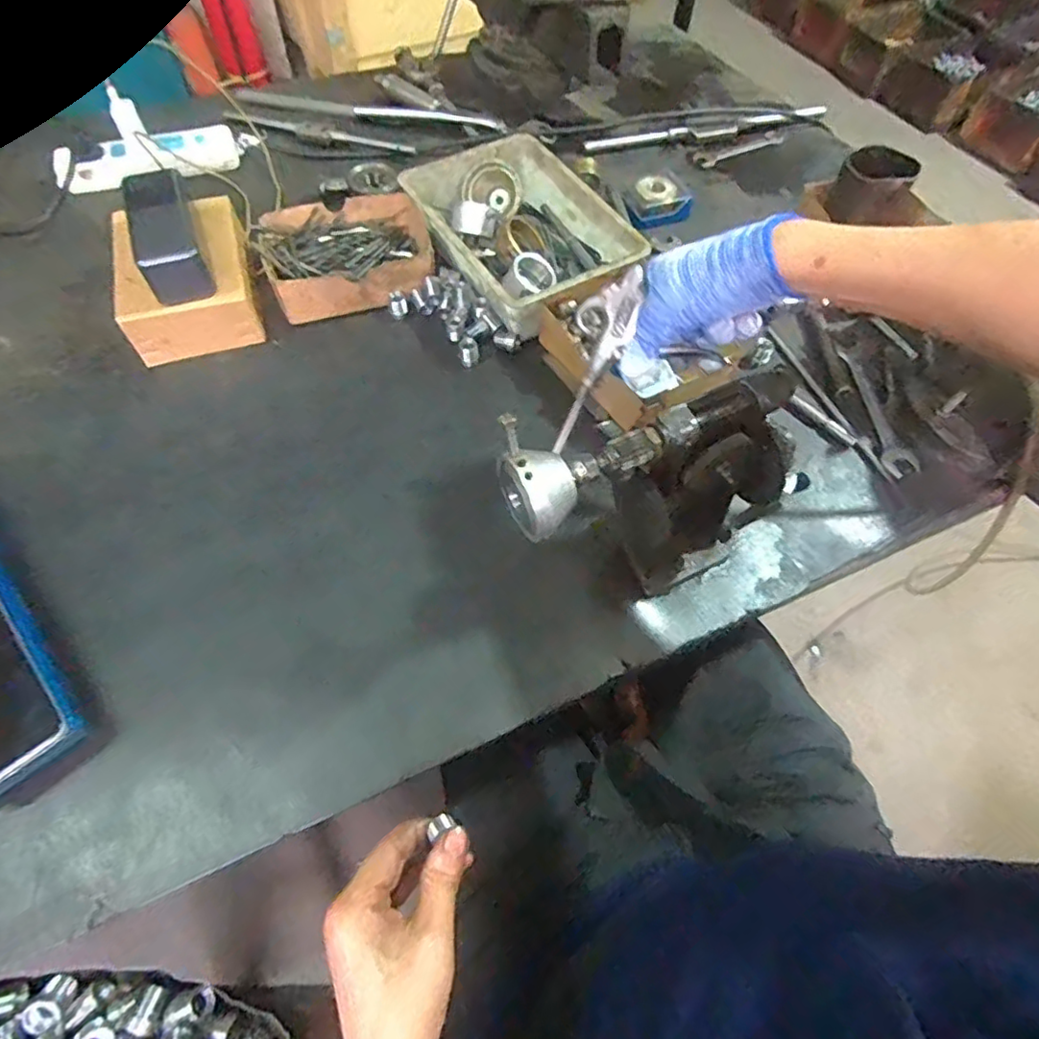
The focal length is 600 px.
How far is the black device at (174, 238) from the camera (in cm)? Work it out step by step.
Edge pixels: (142, 174), (184, 304)
True span ≈ 12.9 cm
Span in the image = √((184 - 142)² + (304 - 174)²) = 137 px
Distance = focal length · true span / span in the image = 600 · 12.9 / 137 = 56.5 cm
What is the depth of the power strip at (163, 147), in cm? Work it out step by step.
Edge pixels: (54, 174), (239, 146)
True span ≈ 22.8 cm
Span in the image = √((239 - 54)² + (174 - 146)²) = 187 px
Distance = focal length · true span / span in the image = 600 · 22.8 / 187 = 73.2 cm
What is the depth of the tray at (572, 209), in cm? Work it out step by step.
Edge pixels: (399, 177), (538, 331)
True span ≈ 22.8 cm
Span in the image = √((538 - 399)² + (331 - 177)²) = 207 px
Distance = focal length · true span / span in the image = 600 · 22.8 / 207 = 66.1 cm
